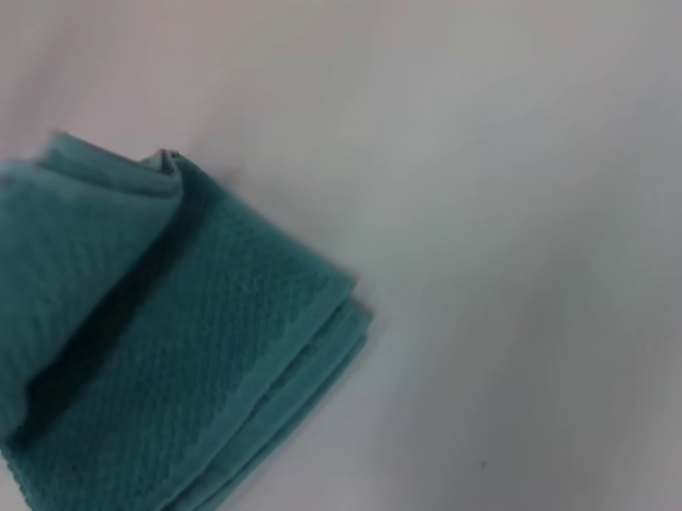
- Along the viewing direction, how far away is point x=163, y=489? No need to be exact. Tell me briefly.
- Relative to the camera, point x=163, y=489 sits at a depth of 5 inches.
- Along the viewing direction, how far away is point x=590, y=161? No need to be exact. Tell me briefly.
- Relative to the camera, point x=590, y=161 sits at a depth of 5 inches.
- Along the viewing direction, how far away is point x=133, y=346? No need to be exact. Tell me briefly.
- Relative to the camera, point x=133, y=346 sits at a depth of 6 inches.
